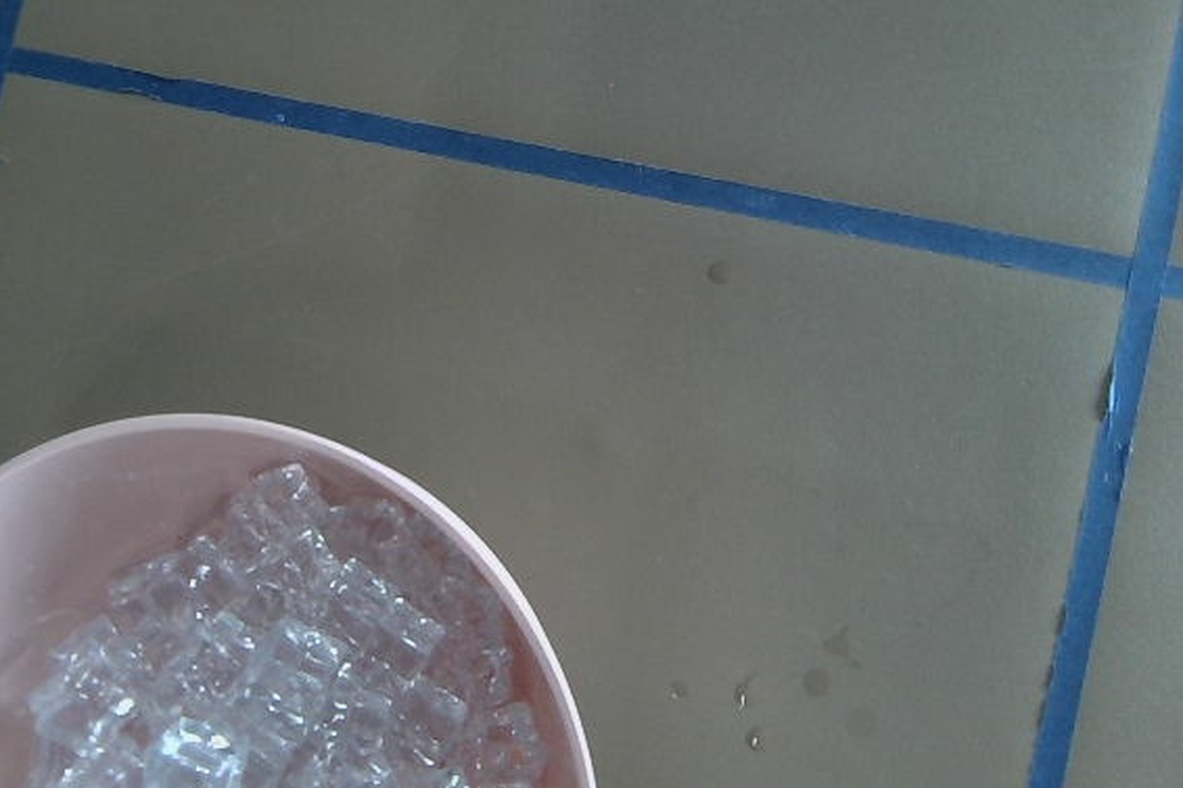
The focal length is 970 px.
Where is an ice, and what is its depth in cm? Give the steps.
Pixel: (312, 655)
Edge pixels: (72, 634), (508, 634)
Size in the image = 508 - 72 = 436 px
Physical size ≈ 13.8 cm
Depth = focal length * physical size / size in the image = 970 * 13.8 / 436 = 30.7 cm
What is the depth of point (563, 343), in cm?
32.5
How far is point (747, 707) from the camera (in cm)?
31.0
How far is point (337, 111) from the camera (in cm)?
34.1
